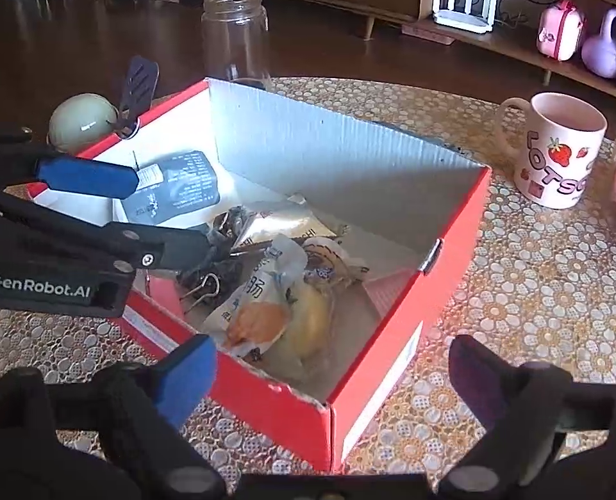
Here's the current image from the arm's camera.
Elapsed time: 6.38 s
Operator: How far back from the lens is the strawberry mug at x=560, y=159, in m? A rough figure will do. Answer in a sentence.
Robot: The distance from the camera to the strawberry mug at x=560, y=159 is 0.39 meters.
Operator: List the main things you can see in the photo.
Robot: Open box, packaged snacks, binder clip, mug, glass jar, robot grippers, patterned tablecloth
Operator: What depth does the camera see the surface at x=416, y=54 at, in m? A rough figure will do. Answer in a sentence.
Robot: By my estimate, the surface at x=416, y=54 is 1.81 meters from the camera.
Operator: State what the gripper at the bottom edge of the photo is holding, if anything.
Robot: Nothing
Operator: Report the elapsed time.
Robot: The elapsed time is 6.38 s.
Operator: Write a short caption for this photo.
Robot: Robot grippers around an open box of snacks
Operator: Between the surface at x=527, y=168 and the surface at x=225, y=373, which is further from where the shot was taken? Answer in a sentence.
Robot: Comparing the surface at x=527, y=168 and the surface at x=225, y=373, the more distant object is the surface at x=527, y=168.
